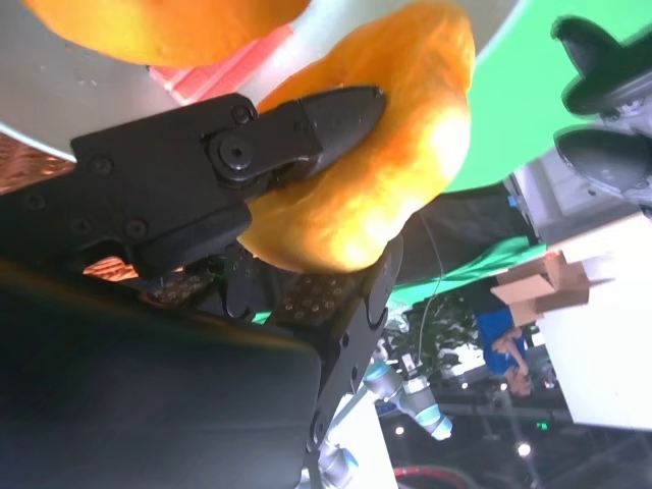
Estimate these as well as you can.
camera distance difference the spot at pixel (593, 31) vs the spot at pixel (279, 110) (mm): 78
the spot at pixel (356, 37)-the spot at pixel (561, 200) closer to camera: spot at pixel (356, 37)
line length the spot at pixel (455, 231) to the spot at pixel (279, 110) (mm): 1083
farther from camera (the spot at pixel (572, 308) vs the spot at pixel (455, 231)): spot at pixel (572, 308)
